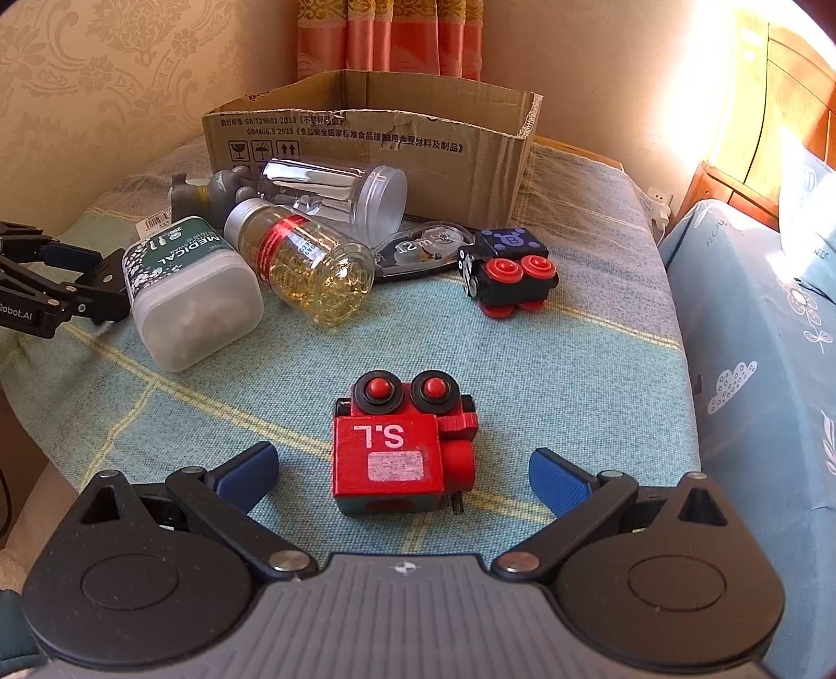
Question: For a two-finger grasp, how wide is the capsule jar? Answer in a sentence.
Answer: The width across the capsule jar works out to 42mm.

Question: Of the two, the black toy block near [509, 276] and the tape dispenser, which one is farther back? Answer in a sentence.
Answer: Between the black toy block near [509, 276] and the tape dispenser, the object deeper in the scene is the tape dispenser.

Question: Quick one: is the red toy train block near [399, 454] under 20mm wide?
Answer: Nope

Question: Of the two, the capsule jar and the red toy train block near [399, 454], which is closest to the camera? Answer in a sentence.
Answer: Looking at the capsule jar and the red toy train block near [399, 454], what sits nearer the lens is the red toy train block.

